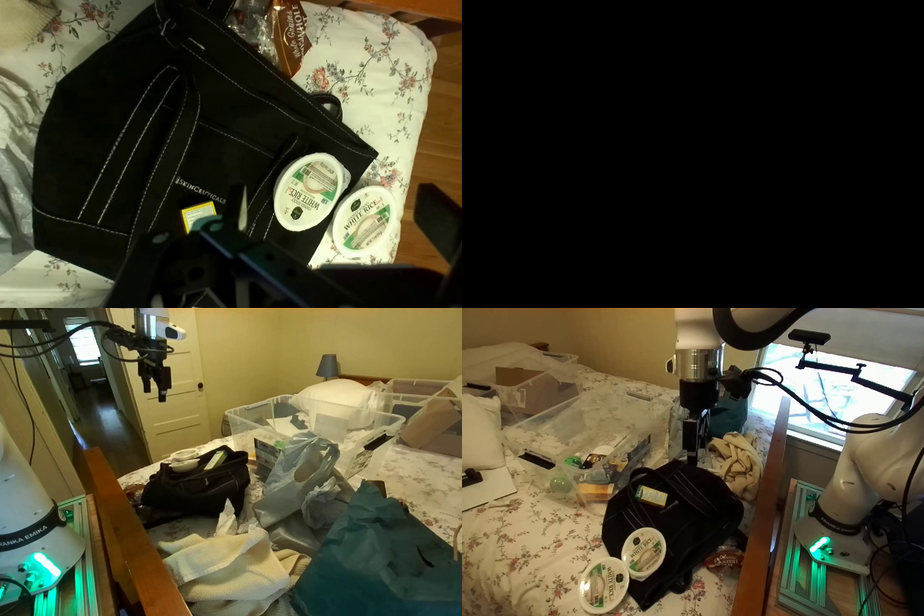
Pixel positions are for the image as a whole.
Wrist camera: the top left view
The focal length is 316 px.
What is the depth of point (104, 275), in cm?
46.4
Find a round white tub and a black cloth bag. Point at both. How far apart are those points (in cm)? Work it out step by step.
Round white tub: at (308, 194), depth ~ 50.4 cm
Black cloth bag: at (231, 159), depth ~ 48.1 cm
Offset in the image plane ~ 13.3 cm
Depth offset = 50.4 - 48.1 = 2.3 cm
Distance = sqrt(offset in the image plane**2 + depth offset**2) = sqrt(13.3**2 + 2.3**2) = 13.5 cm
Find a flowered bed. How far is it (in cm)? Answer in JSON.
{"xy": [375, 82], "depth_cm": 52.9}
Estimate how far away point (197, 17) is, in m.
0.401
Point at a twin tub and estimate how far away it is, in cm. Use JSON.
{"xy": [364, 221], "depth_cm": 55.4}
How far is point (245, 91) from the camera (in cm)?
45.6
